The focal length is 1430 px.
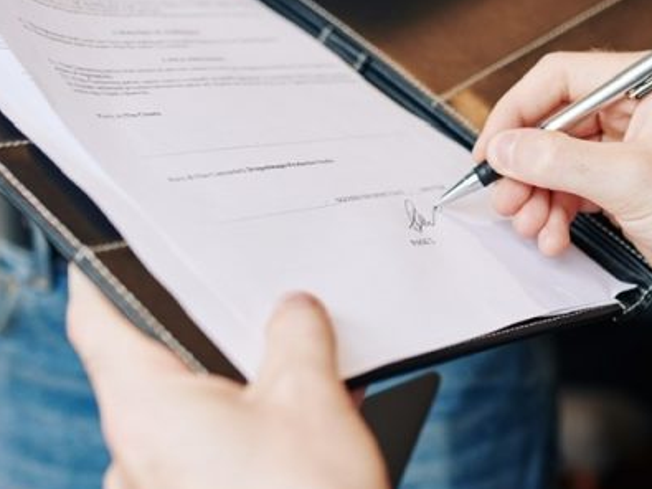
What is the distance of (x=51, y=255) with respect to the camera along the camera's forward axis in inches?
37.6

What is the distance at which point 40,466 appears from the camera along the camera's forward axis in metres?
0.98

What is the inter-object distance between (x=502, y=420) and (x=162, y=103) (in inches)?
16.9

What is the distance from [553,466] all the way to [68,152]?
1.85 ft

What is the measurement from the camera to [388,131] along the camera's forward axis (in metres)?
0.72

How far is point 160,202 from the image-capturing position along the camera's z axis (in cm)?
57

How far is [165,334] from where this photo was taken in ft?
1.74

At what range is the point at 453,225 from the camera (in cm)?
67

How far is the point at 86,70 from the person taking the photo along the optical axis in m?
0.63

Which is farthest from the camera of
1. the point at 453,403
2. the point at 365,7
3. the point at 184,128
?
the point at 453,403

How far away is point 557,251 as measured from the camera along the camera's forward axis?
68 centimetres

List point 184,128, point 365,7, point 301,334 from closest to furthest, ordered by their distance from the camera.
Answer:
point 301,334 < point 184,128 < point 365,7

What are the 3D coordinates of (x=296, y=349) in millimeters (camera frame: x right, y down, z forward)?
(-10, 37, 514)

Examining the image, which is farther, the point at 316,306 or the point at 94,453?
the point at 94,453

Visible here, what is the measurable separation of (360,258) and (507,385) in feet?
1.31

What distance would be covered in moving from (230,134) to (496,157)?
121 mm

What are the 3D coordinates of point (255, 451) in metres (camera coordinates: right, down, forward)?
(-0.02, 0.07, 0.49)

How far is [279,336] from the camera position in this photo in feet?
1.71

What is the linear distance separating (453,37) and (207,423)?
0.35m

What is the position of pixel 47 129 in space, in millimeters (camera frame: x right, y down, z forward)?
(-111, -46, 589)

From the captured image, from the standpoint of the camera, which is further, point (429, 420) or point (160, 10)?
point (429, 420)

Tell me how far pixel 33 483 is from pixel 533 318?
47 cm

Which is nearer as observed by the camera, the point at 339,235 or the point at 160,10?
the point at 339,235
